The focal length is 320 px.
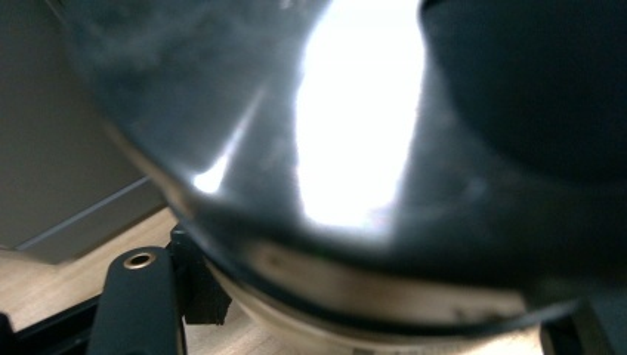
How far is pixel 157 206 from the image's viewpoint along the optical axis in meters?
0.146

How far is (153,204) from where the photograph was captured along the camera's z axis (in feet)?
0.472

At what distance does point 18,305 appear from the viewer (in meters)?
0.115

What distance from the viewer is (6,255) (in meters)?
0.135

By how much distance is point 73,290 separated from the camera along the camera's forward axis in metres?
0.127

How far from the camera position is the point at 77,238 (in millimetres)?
139

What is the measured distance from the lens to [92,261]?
135 mm

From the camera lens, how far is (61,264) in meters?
0.134

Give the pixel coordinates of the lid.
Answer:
(355, 148)
